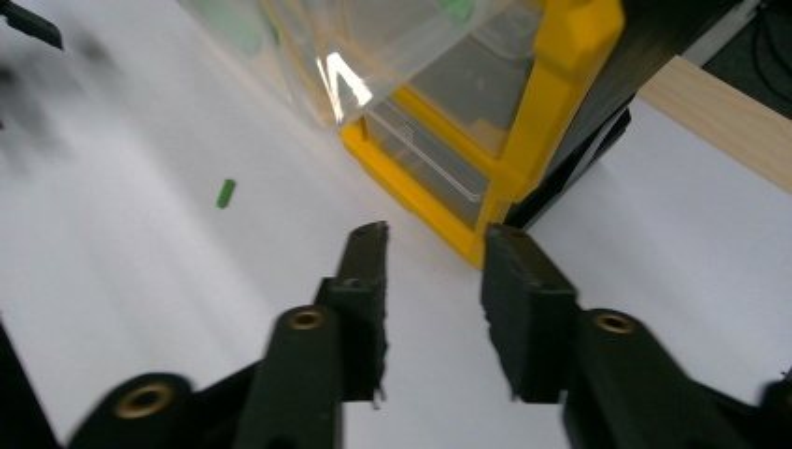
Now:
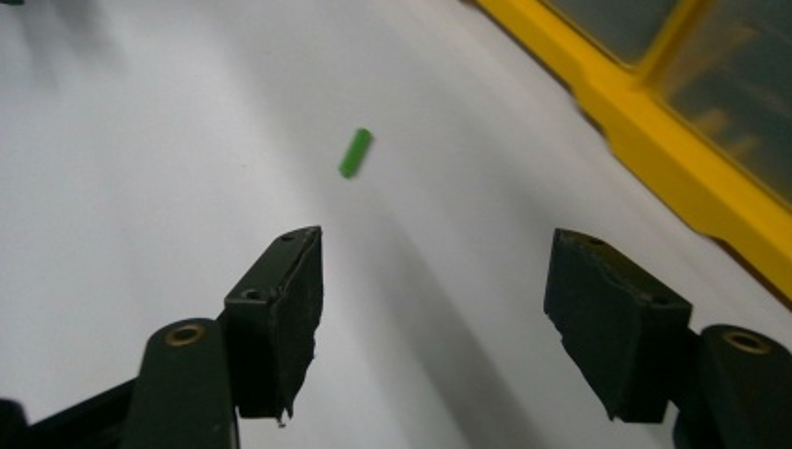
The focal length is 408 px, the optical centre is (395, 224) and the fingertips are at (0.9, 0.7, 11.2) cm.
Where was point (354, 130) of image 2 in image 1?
[223, 180]
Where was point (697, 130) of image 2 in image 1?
[393, 160]
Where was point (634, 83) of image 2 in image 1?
[363, 137]
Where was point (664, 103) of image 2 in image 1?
[378, 147]
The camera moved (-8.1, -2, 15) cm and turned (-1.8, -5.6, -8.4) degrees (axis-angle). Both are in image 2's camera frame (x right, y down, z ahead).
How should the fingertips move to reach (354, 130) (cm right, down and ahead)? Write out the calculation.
Match in image 1: (223, 180)
Lens distortion: small
Corrected for the turn = (223, 180) rotated by (1.8, 5.6, 8.4) degrees = (276, 148)
Disparity in x = 276 - 354 = -78 px
Pixels from centre = 276 - 395 = -119 px
Depth = (focal length * move right - pixels from centre * move ahead) / disparity = (408 * (-8.1) - (-119) * 15) / (-78) = (-3304.8 - (-1785)) / (-78) = -1519.8 / (-78) = 19.5 cm
Right of the camera = (x - centre x) * depth / focal length = (354 - 395) * 19.5 / 408 = -2.0 cm
Down from the camera = (y - centre y) * depth / focal length = (130 - 224) * 19.5 / 408 = -4.5 cm
Offset = (right, down, depth) - fingertips = (-2.0, -4.5, 19.5) - (0.9, 0.7, 11.2) = (-2.9, -5.2, 8.3) cm
Would the fingertips close on that exact spot? no
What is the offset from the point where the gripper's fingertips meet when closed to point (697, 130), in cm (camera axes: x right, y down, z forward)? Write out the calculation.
Match in image 1: (393, 160)
Lens distortion: small
Corrected for the turn = (393, 160) rotated by (1.8, 5.6, 8.4) degrees = (443, 150)
Disparity in x = 443 - 697 = -254 px
Pixels from centre = 443 - 395 = 48 px
Depth = (focal length * move right - pixels from centre * move ahead) / disparity = (408 * (-8.1) - 48 * 15) / (-254) = (-3304.8 - 720) / (-254) = -4024.8 / (-254) = 15.8 cm
Right of the camera ~ 11.9 cm
Down from the camera ~ -3.7 cm
Offset = (right, down, depth) - fingertips = (11.9, -3.7, 15.8) - (0.9, 0.7, 11.2) = (11.0, -4.4, 4.6) cm
Would the fingertips close on that exact spot? no
